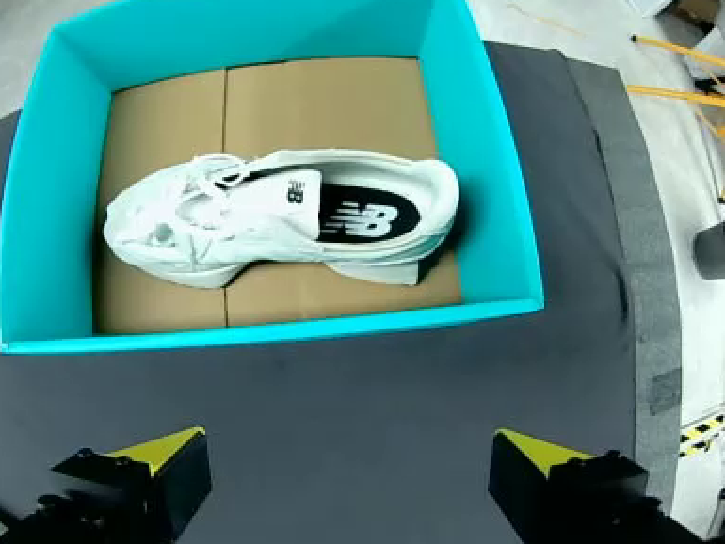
(1) How far off is the spot at pixel 428,319 from the spot at pixel 292,467, in cm? Number only.
Solution: 21.1
(2) the depth at the spot at pixel 292,467, in cm? Number only.
Solution: 32.2
(3) Does the spot at pixel 428,319 lie beyond 30 centimeters of the camera? Write 1 for yes and 0 for no.
Solution: 0
(4) The spot at pixel 349,381 farther than the spot at pixel 191,484 by, in cm? Number only.
Solution: 25.2
